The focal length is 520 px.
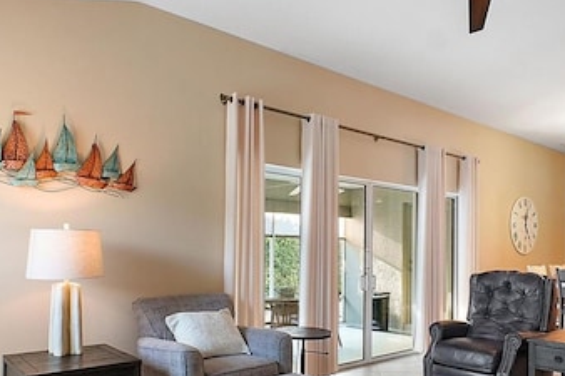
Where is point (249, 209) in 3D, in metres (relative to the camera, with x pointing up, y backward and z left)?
(-0.19, -4.44, 0.26)

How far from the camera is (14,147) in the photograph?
11.7 feet

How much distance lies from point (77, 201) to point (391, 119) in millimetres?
3531

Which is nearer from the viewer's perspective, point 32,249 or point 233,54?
point 32,249

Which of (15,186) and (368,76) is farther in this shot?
(368,76)

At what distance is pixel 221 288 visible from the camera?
4.34 m

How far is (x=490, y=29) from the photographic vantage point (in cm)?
417

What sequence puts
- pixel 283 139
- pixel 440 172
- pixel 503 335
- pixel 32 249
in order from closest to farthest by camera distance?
pixel 32 249, pixel 503 335, pixel 283 139, pixel 440 172

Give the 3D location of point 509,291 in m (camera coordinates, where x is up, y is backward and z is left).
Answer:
(-0.91, -4.36, -2.01)

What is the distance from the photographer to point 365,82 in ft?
18.6

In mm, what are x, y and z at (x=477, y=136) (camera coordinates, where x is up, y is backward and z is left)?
(713, -7075, -2708)

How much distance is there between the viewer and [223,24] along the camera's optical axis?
4.47 m

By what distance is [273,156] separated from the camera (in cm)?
488

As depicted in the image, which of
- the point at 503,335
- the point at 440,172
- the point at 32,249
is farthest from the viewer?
the point at 440,172

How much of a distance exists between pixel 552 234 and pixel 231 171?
21.1 feet

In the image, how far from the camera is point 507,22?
4.03m

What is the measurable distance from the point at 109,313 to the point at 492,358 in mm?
2864

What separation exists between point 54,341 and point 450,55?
391cm

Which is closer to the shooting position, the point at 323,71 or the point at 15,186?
the point at 15,186

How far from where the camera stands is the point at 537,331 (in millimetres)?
3993

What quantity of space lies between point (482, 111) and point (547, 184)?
111 inches

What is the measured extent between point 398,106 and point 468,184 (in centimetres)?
156

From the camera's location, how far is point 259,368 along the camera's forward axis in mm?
3342
